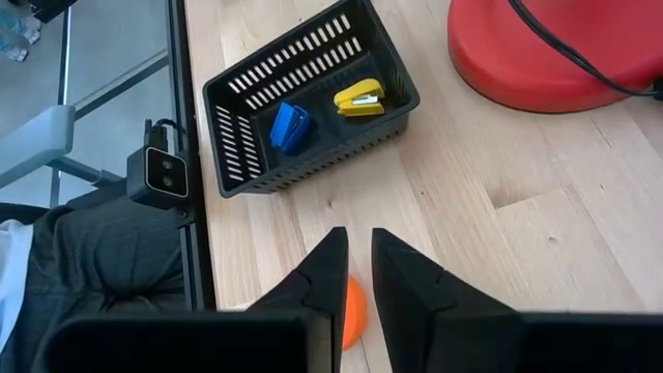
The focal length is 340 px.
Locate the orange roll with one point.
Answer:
(353, 310)

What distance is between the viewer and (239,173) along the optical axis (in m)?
0.27

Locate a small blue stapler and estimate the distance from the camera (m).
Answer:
(292, 125), 0.284 m

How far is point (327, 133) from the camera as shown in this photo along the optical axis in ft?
0.95

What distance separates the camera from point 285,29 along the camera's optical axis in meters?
0.35

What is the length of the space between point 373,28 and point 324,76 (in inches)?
2.70

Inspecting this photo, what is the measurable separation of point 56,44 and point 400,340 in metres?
3.14

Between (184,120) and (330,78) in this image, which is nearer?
(330,78)

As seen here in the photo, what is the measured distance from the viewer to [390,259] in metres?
0.08

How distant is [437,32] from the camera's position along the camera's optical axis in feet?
0.91

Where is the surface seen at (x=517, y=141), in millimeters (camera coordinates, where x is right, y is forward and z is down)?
(128, 229, -31)

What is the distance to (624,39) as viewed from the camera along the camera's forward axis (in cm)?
19.6

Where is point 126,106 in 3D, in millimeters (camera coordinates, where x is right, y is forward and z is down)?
(-1087, 1782, -430)

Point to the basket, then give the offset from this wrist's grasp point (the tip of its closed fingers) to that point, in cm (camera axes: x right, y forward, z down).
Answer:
(238,155), offset (-8.7, 17.2, -4.4)

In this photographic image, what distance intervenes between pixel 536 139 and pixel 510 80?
0.143 ft

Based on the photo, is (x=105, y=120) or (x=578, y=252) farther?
(x=105, y=120)

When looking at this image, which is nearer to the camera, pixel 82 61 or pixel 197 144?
pixel 197 144

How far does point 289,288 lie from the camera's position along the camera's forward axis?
66 millimetres

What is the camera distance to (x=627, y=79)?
0.639 ft

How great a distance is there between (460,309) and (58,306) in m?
0.72
